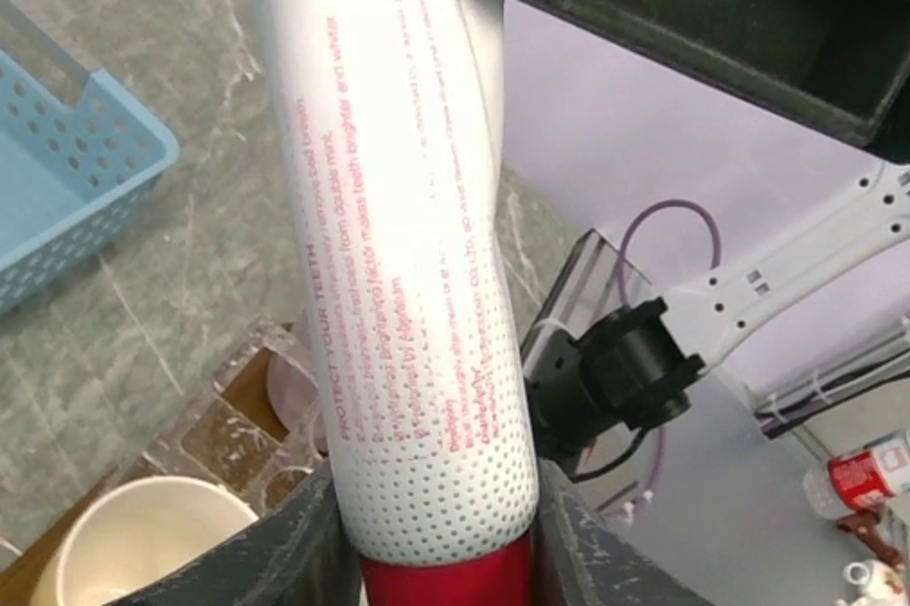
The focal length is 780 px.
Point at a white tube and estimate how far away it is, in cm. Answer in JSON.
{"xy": [376, 54], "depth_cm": 10.1}
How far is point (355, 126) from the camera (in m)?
0.10
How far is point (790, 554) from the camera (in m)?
0.79
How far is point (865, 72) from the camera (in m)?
0.13
